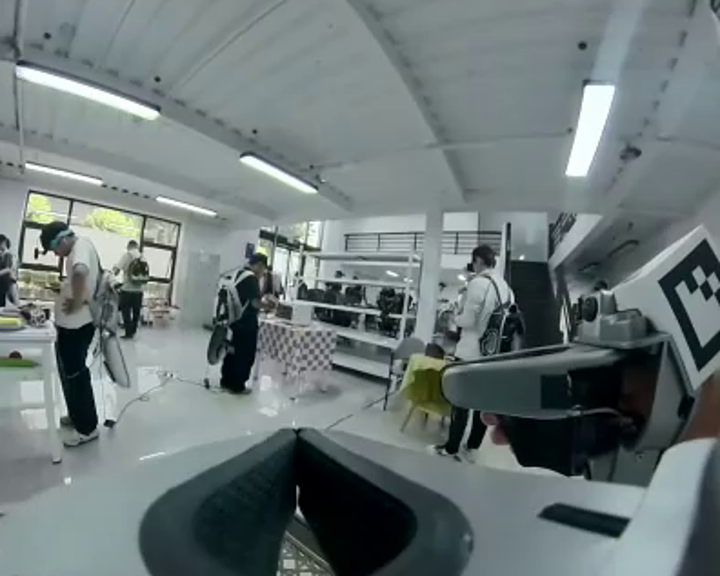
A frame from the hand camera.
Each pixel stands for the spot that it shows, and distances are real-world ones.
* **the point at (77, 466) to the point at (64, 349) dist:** 0.70 m
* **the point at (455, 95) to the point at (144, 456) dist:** 3.53 m
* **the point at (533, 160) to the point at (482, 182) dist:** 0.84 m
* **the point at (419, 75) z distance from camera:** 1.87 m
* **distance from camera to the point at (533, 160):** 2.89 m
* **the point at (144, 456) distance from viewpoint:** 1.18 m
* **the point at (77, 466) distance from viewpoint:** 0.84 m
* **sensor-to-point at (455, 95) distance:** 2.07 m
